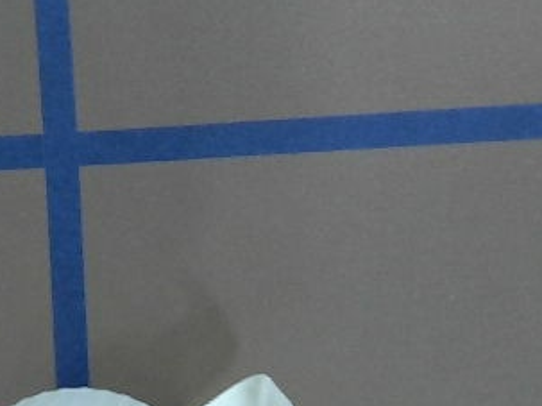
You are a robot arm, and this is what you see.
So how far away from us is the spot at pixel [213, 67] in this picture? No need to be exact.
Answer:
It's about 240mm away.
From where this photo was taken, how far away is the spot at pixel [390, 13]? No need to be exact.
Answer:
Roughly 244mm from the viewpoint.
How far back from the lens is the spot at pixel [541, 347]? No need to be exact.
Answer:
The spot at pixel [541, 347] sits about 245mm away.
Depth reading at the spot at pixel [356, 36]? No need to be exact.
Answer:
Estimated at 243mm.
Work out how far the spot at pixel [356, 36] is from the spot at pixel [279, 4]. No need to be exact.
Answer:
24mm
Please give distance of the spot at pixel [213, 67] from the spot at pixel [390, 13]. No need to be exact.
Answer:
Estimated: 52mm.
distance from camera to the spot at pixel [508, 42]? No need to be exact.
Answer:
Around 247mm.
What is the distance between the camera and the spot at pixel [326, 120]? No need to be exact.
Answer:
Somewhere near 242mm.
